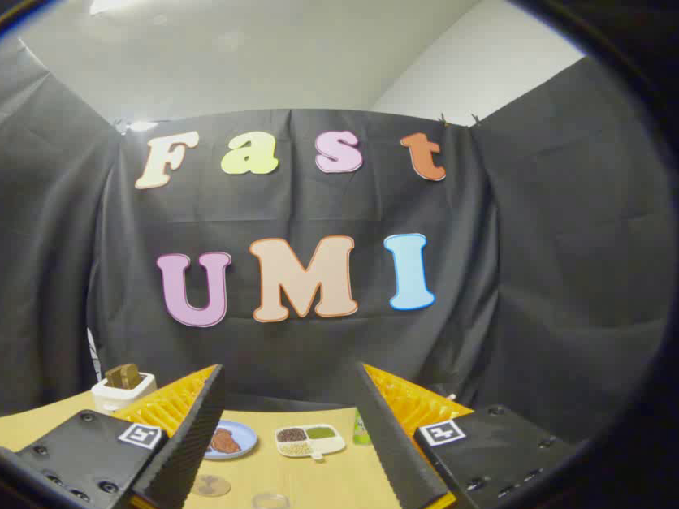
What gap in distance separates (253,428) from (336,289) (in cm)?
54.7

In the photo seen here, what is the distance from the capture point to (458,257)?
0.92 m

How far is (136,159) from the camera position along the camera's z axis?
88.5 centimetres

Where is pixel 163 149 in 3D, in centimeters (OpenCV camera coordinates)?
(-76.0, -55.9, 91.4)

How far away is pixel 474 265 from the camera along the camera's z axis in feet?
3.08

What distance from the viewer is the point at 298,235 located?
881mm

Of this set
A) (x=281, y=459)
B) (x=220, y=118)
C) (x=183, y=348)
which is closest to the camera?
(x=281, y=459)

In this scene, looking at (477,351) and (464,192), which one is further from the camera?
(464,192)

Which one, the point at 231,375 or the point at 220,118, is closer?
the point at 231,375

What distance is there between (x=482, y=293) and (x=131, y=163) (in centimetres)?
161.2

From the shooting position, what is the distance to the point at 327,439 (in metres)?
0.48

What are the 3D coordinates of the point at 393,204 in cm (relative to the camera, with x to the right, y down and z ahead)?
(20.2, -20.7, 95.2)

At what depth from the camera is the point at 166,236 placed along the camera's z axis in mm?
826

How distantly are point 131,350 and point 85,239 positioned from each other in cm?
58.0

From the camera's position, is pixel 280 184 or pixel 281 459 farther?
pixel 280 184

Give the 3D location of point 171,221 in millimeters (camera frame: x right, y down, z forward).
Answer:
(-616, -150, 842)

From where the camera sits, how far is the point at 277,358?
79.3 cm

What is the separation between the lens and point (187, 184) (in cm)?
88.4

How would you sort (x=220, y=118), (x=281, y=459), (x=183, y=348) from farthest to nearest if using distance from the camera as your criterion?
(x=220, y=118) → (x=183, y=348) → (x=281, y=459)

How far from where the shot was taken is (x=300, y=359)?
31.51 inches

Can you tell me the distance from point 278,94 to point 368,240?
6.414 ft

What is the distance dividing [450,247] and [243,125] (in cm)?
102.2

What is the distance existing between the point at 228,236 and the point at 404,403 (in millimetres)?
872
